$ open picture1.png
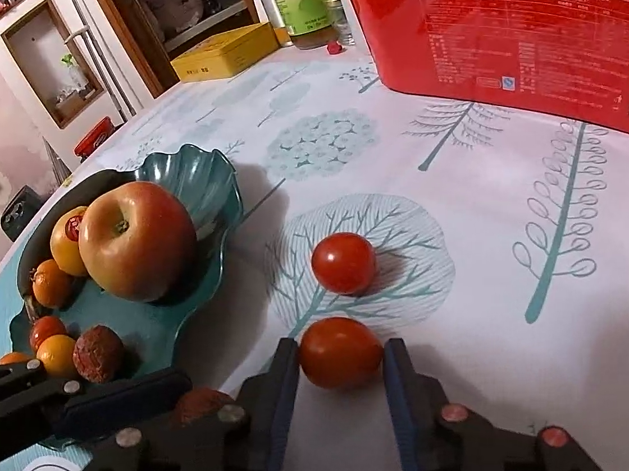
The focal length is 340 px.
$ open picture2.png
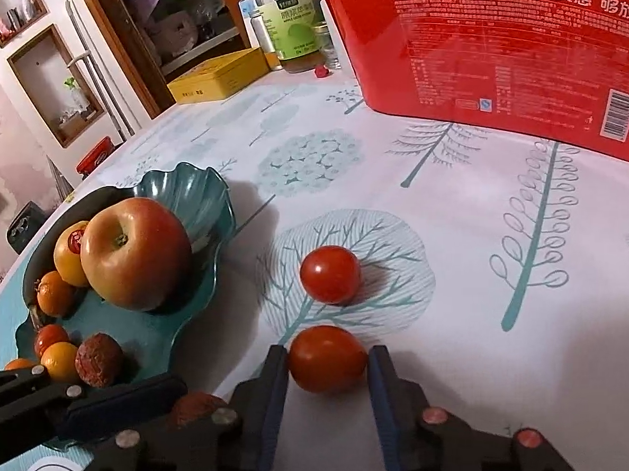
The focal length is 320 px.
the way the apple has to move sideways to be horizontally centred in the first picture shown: right.
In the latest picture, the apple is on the left.
